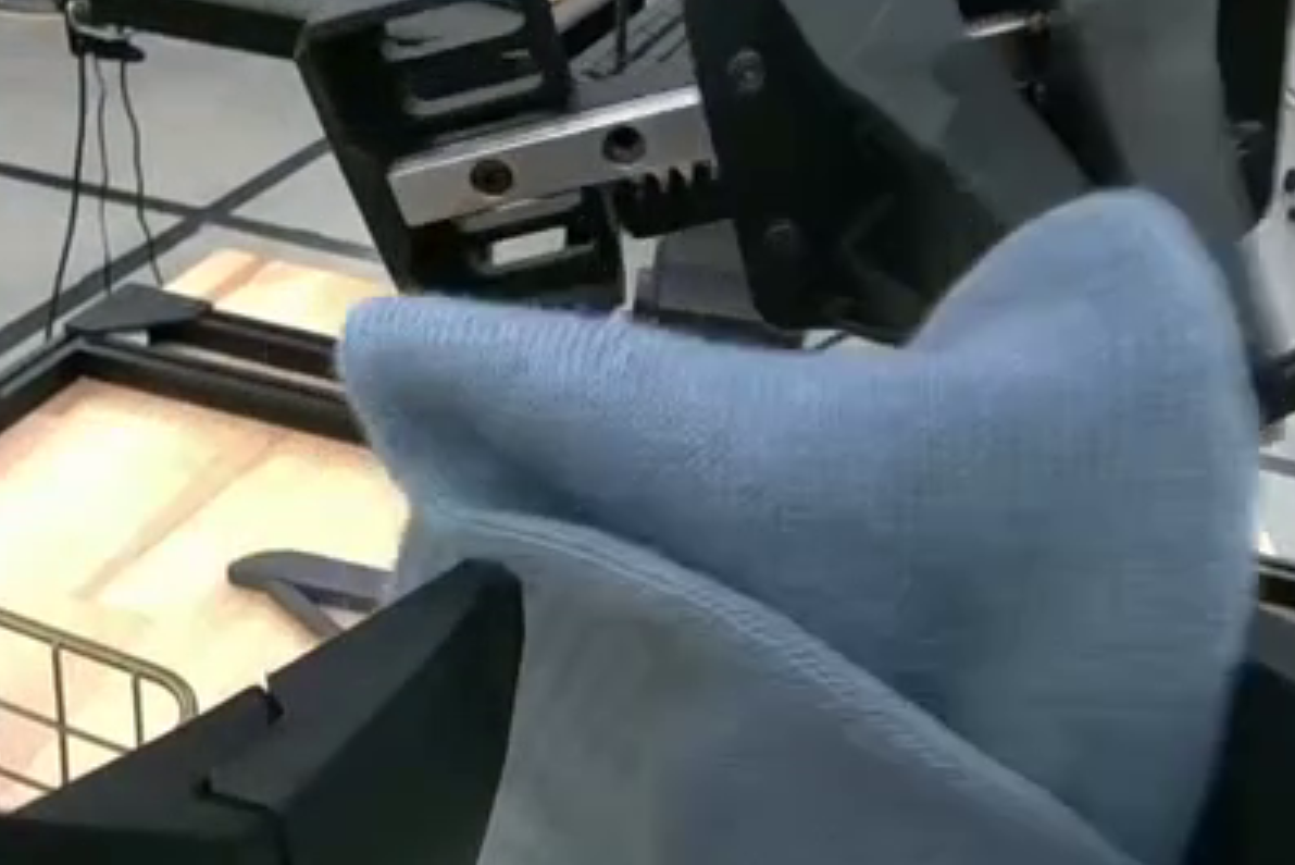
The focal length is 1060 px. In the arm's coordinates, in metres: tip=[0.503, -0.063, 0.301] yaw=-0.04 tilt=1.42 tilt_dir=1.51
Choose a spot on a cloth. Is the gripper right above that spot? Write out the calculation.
Cloth: pixel (882, 507)
Where the gripper would land: below the picture
Offset right in the picture ≈ 0.001 m
Offset up in the picture ≈ -0.020 m (measured parallel to the ground, though from here the point appears above the landing spot)
Picture right, in the arm's axes = (cos(yaw), sin(yaw)) = (cos(-0.04), sin(-0.04)) = (0.999, -0.040)
Picture up, in the arm's axes = (-sin(yaw), cos(yaw)) = (0.040, 0.999)
Move = offset right × picture right + offset up × picture up = 0.001 × (0.999, -0.040) + (-0.020) × (0.040, 0.999) = (0.000, -0.020) m
Goal = tip + move = (0.503, -0.063) + (0.000, -0.020) = (0.503, -0.083) m
Length of the move = √(0.000² + (-0.020)²) = 0.02000 m
Lined up (within 0.02 m)? 0.02000 ≥ 0.02, so no
